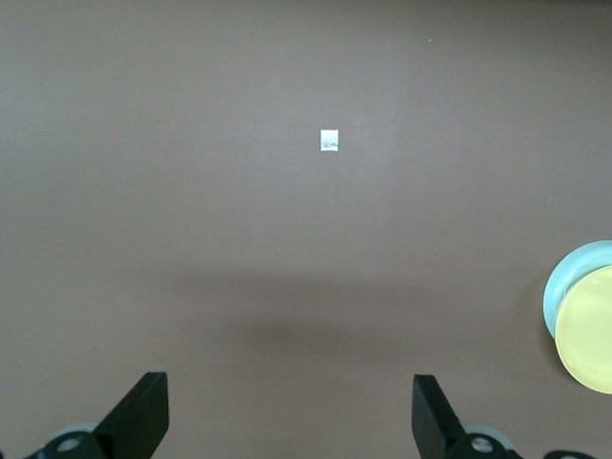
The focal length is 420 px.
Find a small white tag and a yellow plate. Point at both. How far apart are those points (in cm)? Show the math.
Small white tag: at (329, 135), depth ≈ 58.6 cm
Yellow plate: at (606, 331), depth ≈ 58.1 cm
Offset in the image plane ≈ 47.9 cm
Depth offset = 58.6 - 58.1 = 0.5 cm
Distance = √(offset in the image plane² + depth offset²) = √(47.9² + 0.5²) = 47.9 cm
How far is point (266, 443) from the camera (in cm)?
62.4
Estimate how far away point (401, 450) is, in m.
0.622
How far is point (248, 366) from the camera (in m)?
0.615
